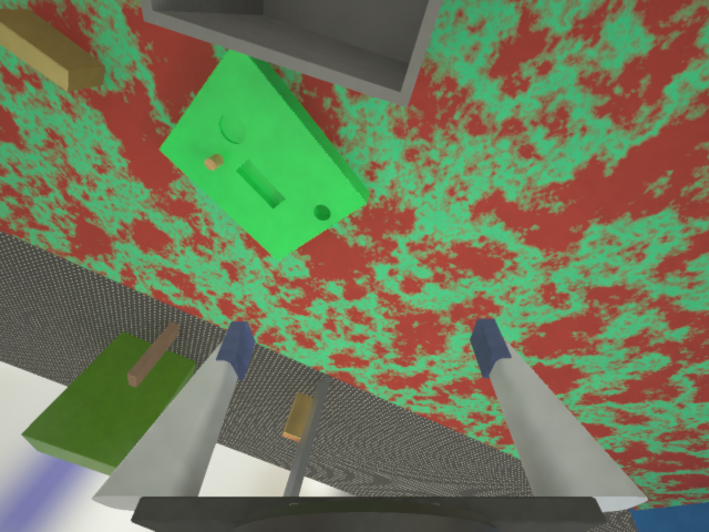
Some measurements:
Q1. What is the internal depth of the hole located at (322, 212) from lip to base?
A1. About 0.4 inches.

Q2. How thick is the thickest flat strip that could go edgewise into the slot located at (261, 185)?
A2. About 0.7 inches.

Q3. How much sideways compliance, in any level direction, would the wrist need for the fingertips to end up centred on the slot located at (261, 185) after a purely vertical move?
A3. About 4.3 inches.

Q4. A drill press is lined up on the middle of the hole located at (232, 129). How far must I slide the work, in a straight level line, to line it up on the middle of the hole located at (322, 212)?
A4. About 3.7 inches.

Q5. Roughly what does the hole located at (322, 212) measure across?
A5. About 0.6 inches.

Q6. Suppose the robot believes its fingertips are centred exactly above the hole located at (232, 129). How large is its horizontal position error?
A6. About 5.3 inches.

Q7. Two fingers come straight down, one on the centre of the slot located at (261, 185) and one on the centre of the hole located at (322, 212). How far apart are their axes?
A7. About 2.2 inches.

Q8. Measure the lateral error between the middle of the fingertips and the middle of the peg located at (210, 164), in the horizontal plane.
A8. About 5.8 inches.

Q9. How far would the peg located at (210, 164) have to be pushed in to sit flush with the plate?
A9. About 0.5 inches.

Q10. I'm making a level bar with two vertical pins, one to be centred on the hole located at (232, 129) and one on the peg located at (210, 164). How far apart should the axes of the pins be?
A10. About 1.2 inches.

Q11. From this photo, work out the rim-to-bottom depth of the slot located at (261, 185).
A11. About 0.3 inches.

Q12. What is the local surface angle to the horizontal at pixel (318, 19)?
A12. About 0 deg.

